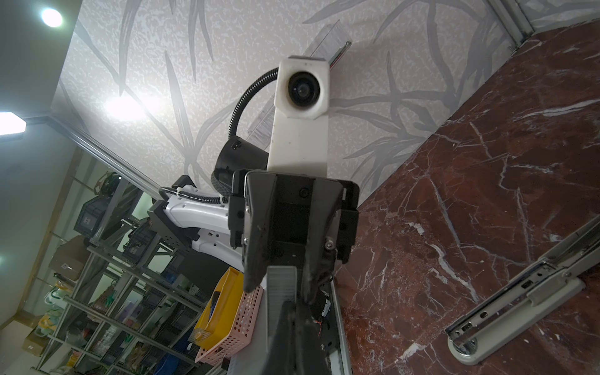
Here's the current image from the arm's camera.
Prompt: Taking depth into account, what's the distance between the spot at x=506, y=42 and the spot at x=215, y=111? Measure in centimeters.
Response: My estimate is 83.6 cm.

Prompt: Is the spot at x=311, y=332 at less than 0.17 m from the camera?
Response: yes

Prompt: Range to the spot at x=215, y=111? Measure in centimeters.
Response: It's roughly 67.2 cm from the lens.

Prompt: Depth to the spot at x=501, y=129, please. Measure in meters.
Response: 0.413 m, roughly.

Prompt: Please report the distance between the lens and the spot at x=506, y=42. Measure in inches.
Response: It's about 22.3 in away.

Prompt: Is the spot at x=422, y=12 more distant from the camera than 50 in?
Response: no

